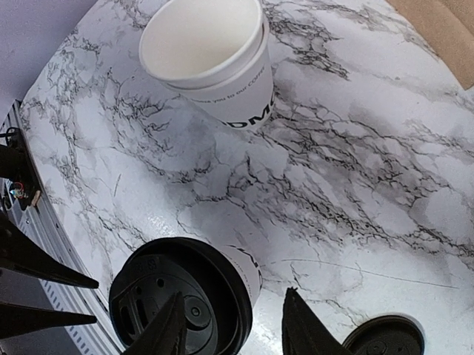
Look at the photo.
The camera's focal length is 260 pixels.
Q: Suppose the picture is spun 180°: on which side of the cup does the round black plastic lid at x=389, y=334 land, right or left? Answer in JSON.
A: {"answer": "left"}
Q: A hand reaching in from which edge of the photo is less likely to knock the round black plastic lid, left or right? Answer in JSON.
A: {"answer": "left"}
